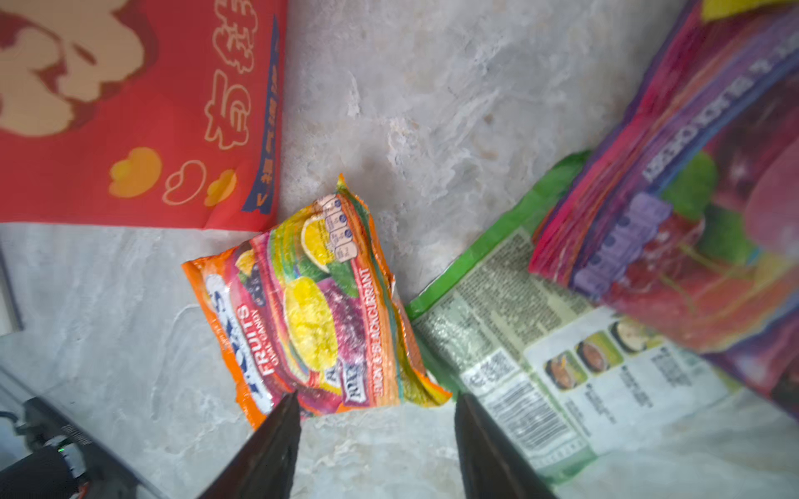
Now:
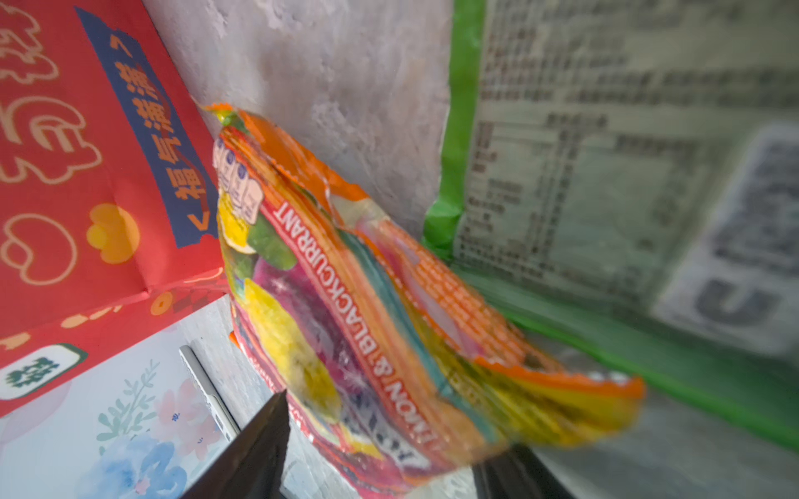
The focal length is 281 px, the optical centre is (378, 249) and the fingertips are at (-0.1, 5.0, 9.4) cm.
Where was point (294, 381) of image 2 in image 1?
[302, 342]
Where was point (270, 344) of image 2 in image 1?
[295, 315]
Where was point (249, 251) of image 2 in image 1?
[324, 269]
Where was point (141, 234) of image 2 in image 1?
[230, 194]
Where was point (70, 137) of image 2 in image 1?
[242, 120]
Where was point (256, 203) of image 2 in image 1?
[349, 255]
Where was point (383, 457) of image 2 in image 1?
[341, 394]
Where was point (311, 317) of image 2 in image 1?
[351, 324]
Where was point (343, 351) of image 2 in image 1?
[359, 345]
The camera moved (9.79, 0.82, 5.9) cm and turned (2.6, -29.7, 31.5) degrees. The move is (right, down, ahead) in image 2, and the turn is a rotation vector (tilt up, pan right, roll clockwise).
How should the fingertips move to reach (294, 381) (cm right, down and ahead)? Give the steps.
Match in image 1: (302, 342)
Lens distortion: small
With the camera's turn undone = (302, 342) rotated by (-2.6, 29.7, -31.5) degrees = (512, 347)
Disparity in x = 512 - 294 = 218 px
Pixels from centre = 512 - 378 = 134 px
Depth = (focal length * move right - pixels from centre * move ahead) / disparity = (281 * 9.79 - 134 * 5.9) / 218 = (2750.99 - 790.6) / 218 = 1960.39 / 218 = 9.0 cm
Right of the camera ~ -2.7 cm
Down from the camera ~ 4.0 cm
Offset = (right, down, depth) - fingertips = (-2.7, 4.0, 9.0) - (-0.1, 5.0, 9.4) = (-2.6, -1.0, -0.4) cm
Is that point where the fingertips would close? maybe
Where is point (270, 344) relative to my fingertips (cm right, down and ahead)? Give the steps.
Match in image 1: (295, 315)
Lens distortion: small
With the camera's turn undone = (295, 315) rotated by (-2.6, 29.7, -31.5) degrees = (489, 324)
Disparity in x = 489 - 270 = 219 px
Pixels from centre = 489 - 378 = 111 px
Depth = (focal length * move right - pixels from centre * move ahead) / disparity = (281 * 9.79 - 111 * 5.9) / 219 = (2750.99 - 654.9) / 219 = 2096.09 / 219 = 9.6 cm
Right of the camera ~ -3.7 cm
Down from the camera ~ 3.0 cm
Offset = (right, down, depth) - fingertips = (-3.7, 3.0, 9.6) - (-0.1, 5.0, 9.4) = (-3.6, -2.0, 0.2) cm
Is that point where the fingertips would close? maybe
